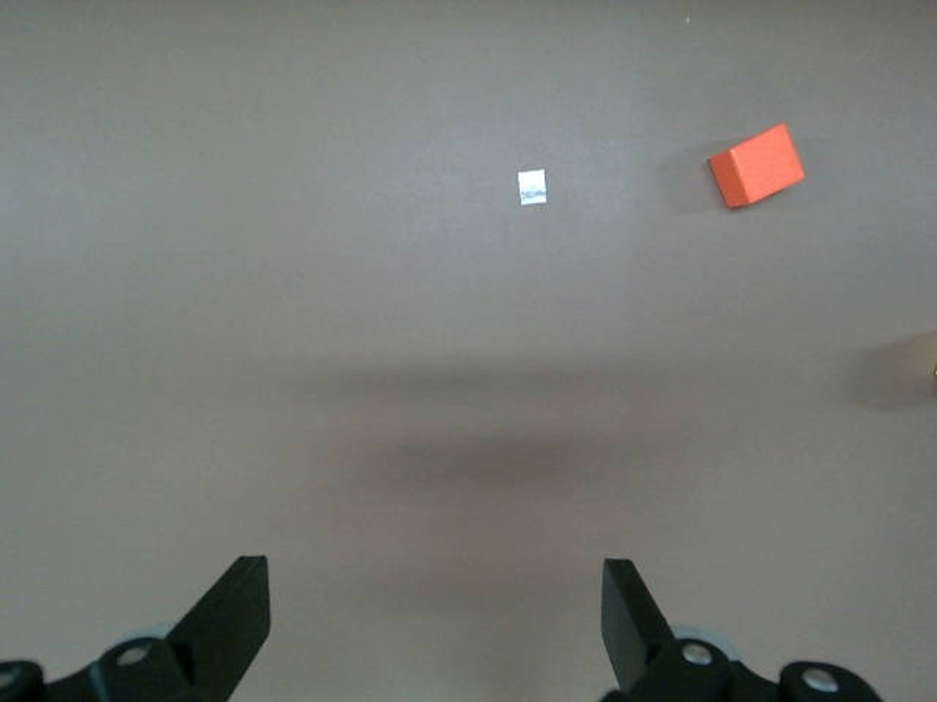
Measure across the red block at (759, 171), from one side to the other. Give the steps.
Actual size ≈ 4.8 cm
Edge pixels: (745, 141), (769, 193)
Apparent size = √((769 - 745)² + (193 - 141)²) = 57 px
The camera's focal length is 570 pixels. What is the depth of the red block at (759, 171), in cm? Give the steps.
Depth = focal length · actual size / apparent size = 570 · 4.8 / 57 = 48.0 cm
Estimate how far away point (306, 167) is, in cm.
53.3
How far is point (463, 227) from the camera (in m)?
0.54
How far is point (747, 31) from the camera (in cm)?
49.6
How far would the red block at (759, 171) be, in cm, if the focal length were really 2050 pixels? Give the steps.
Depth = focal length · actual size / apparent size = 2050 · 4.8 / 57 = 172.6 cm
